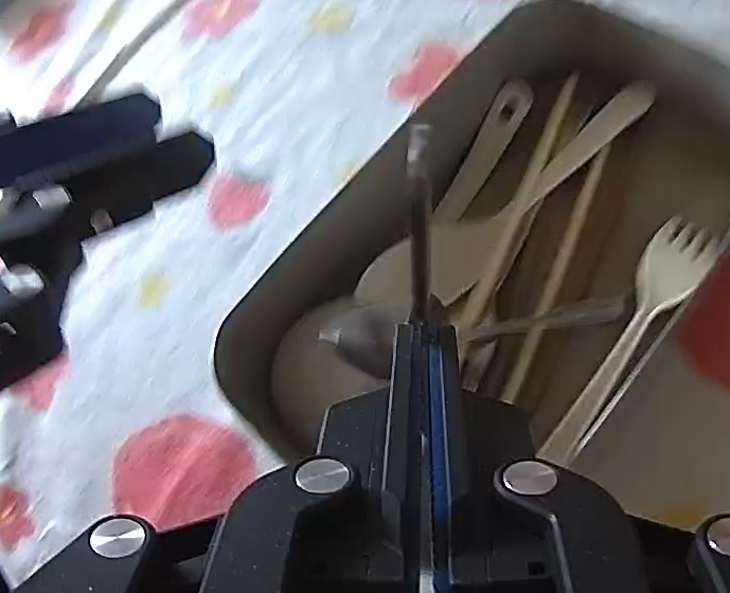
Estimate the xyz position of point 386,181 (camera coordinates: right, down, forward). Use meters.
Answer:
(0.008, -0.043, 0.244)

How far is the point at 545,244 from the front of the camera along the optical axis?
25.8cm

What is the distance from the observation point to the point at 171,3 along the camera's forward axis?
1.314ft

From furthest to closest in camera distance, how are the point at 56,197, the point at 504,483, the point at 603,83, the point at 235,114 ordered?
the point at 235,114 > the point at 603,83 > the point at 56,197 > the point at 504,483

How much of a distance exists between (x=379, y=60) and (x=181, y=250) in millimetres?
140

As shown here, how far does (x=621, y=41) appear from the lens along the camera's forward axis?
0.781 feet

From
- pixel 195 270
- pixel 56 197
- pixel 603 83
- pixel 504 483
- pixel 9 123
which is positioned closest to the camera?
pixel 504 483

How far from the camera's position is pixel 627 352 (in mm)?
219

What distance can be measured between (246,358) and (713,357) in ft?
0.571

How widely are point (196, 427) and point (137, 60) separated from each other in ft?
0.804

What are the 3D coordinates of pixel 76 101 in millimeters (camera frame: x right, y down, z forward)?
(-194, -122, 391)

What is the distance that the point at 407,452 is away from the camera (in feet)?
0.297

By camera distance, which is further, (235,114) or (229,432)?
(235,114)

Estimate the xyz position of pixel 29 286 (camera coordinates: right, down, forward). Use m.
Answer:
(-0.062, 0.000, 0.110)

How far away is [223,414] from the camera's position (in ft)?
0.905

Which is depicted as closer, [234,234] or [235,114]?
[234,234]

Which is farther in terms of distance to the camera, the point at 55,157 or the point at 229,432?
the point at 229,432

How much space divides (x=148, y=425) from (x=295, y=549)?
0.232m

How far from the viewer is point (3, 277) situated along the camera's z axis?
11.2cm

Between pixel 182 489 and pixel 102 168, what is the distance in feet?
0.557

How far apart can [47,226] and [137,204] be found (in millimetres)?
29

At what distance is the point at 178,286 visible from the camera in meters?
0.308

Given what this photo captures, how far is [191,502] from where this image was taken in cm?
26.5
